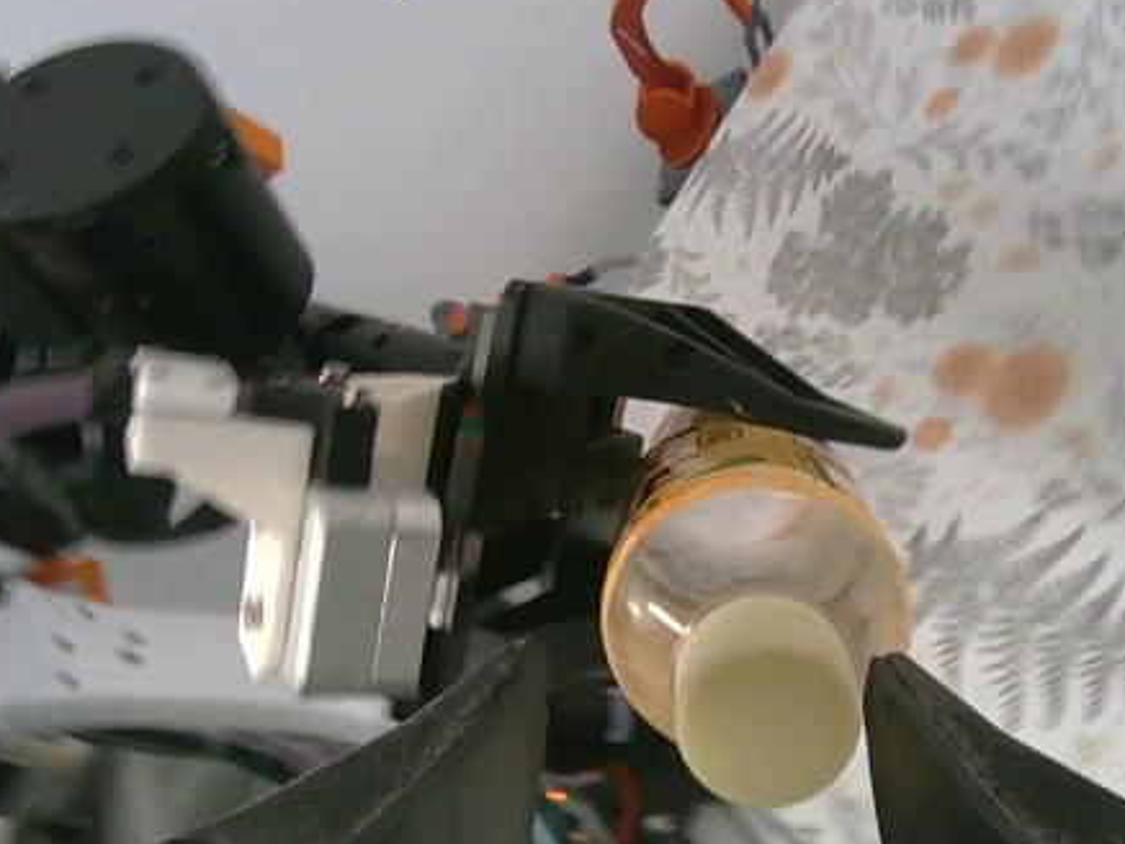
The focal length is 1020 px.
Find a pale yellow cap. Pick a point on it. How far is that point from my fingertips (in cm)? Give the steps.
Where the fingertips would meet: at (703, 666), depth ≈ 14.9 cm
Pale yellow cap: at (768, 693), depth ≈ 15.5 cm
Ahead = object depth - fingertip depth = 15.5 - 14.9 = 0.6 cm
Right of the fingertips ≈ 1.0 cm
Down from the fingertips ≈ 0.5 cm
Straight-line distance = √(ahead² + right² + down²) = √(0.6² + 1.0² + 0.5²) = 1.3 cm
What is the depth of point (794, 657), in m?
0.154
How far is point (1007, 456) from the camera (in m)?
0.504
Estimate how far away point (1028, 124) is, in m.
0.562
